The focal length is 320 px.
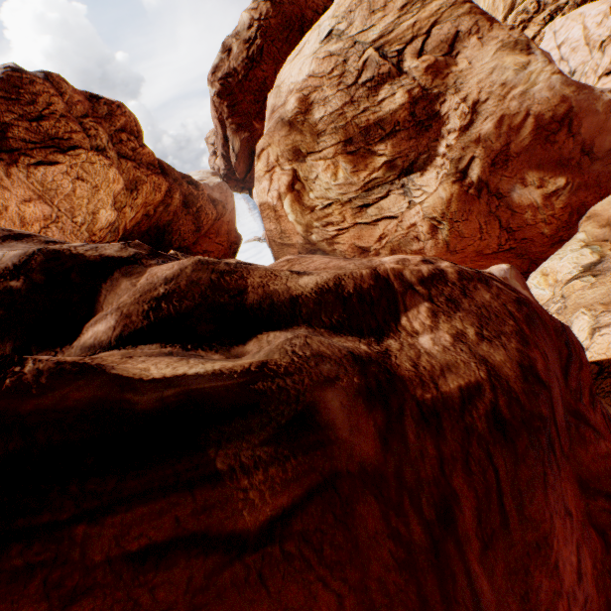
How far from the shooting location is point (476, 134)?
818 inches

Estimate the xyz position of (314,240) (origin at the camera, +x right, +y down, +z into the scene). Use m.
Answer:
(0.77, -5.50, 26.64)

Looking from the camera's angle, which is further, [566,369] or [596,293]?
[596,293]

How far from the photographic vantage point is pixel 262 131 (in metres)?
43.0

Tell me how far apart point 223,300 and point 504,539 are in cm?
527

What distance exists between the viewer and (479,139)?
818 inches

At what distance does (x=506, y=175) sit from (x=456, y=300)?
20.0 meters

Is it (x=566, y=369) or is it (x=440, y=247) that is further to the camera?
(x=440, y=247)

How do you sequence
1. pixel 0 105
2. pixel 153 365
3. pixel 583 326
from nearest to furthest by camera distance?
pixel 153 365 → pixel 583 326 → pixel 0 105

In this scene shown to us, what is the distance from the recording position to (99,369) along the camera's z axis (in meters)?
3.06

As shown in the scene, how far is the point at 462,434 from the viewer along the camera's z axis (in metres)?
4.42

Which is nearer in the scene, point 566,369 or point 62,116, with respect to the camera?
point 566,369

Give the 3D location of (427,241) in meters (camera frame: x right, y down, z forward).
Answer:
(8.69, -4.58, 22.59)

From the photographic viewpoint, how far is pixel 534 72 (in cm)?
1953

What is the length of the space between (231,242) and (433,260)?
43.1 meters

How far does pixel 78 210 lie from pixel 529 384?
2859 centimetres

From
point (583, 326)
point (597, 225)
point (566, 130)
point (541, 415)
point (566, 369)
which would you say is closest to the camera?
point (541, 415)

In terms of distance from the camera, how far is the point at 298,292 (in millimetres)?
5664

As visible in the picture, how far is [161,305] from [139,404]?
257cm

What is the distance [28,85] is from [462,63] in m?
30.4

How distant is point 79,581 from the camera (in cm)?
203

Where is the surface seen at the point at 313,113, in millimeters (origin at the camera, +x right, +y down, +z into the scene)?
(636, -14892, 24383)

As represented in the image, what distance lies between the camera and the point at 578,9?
45.3m
